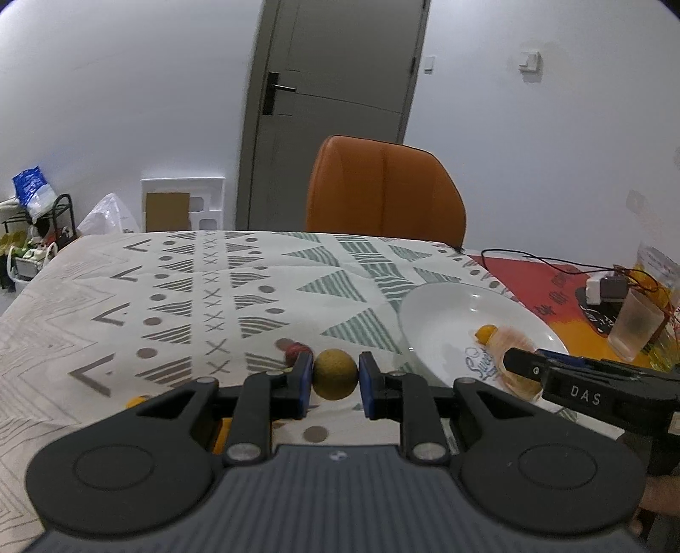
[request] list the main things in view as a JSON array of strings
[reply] ["black gripper holding a round yellow-green item", "second black gripper", "table with patterned cloth", "white plate", "dark red round item", "brown-orange chair", "grey door", "light switch", "translucent cup", "black cable", "plastic bag"]
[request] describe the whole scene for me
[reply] A black two-fingered gripper is holding a round yellow-green item over a table with a patterned cloth. A white plate with some food-like items sits to the right, and a second black gripper reaches in over it. Behind the table are a brown-orange chair, a grey door and white walls.
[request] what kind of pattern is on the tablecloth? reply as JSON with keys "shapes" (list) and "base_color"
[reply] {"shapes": ["striped triangles", "dots", "crosses", "chevrons", "zigzags"], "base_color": "white"}
[request] I'd like to know the distance between the round yellow-green fruit at 335,374 and the patterned tablecloth at 178,298.
[reply] around 24.9 cm
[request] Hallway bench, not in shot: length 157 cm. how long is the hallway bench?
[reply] 157 cm
